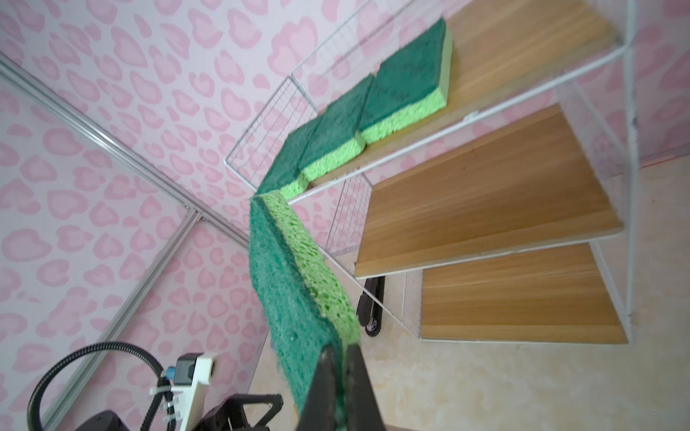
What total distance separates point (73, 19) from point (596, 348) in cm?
107.3

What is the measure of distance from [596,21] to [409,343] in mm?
526

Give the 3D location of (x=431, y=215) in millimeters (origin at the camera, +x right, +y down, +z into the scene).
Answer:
(121, 1, 356)

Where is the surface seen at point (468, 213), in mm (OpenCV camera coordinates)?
(154, -2, 318)

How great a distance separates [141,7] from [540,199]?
2.346 feet

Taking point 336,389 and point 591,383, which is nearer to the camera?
point 336,389

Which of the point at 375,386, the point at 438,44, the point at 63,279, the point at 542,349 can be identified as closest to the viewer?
the point at 438,44

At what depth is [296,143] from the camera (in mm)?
293

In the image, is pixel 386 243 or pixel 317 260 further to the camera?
pixel 386 243

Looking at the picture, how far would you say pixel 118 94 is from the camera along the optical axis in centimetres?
60.2

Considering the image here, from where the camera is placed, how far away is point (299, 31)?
1.465 ft

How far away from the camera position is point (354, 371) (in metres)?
0.077

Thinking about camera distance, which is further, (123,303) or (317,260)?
(123,303)

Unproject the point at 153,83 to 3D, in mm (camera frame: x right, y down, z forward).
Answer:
(-443, -286, 570)

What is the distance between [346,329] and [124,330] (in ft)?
2.709

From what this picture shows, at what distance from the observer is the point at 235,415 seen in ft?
1.189

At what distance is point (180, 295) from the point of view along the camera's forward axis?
753mm

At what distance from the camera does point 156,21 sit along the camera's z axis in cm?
47.8

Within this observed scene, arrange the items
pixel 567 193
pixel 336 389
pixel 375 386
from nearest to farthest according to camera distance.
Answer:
pixel 336 389 → pixel 567 193 → pixel 375 386

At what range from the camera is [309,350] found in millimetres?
102

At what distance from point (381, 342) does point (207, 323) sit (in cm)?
57.2

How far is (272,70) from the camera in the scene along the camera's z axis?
0.504 meters

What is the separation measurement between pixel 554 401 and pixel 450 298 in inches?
7.82
